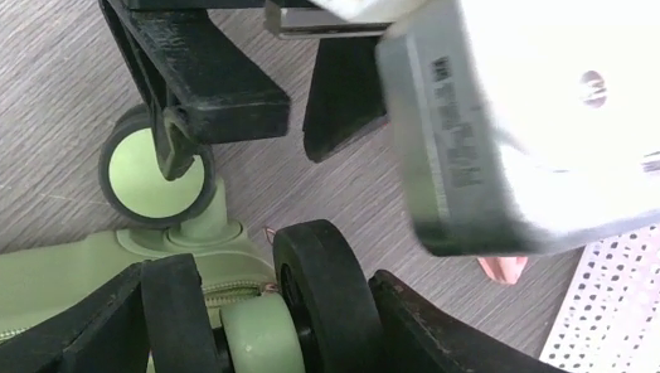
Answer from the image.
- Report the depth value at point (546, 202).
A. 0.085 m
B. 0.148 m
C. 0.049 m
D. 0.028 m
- A. 0.085 m
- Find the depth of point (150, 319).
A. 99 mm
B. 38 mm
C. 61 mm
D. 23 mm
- A. 99 mm
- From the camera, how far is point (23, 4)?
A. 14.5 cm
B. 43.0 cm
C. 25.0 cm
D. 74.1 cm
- C. 25.0 cm
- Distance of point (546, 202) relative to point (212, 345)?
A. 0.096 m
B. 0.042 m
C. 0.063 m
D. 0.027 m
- C. 0.063 m
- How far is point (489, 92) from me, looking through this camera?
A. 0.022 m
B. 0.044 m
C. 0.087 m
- C. 0.087 m
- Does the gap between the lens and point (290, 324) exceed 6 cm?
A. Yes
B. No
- A. Yes
